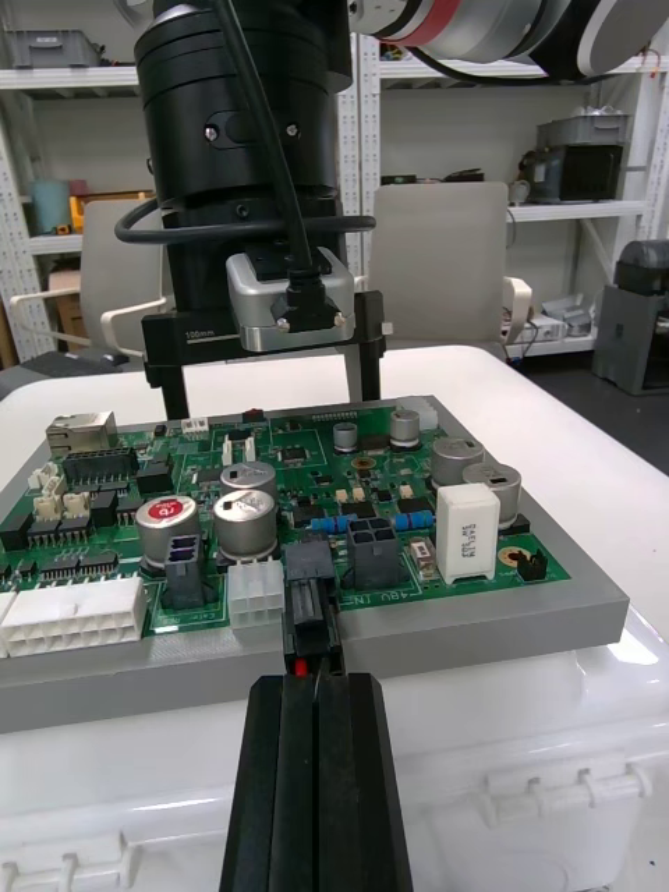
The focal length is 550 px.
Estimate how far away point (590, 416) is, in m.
2.288
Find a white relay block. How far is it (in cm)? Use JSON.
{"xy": [467, 524], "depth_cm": 14.2}
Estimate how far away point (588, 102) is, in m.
2.615
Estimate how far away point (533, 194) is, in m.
2.650
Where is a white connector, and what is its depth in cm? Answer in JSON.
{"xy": [110, 611], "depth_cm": 13.2}
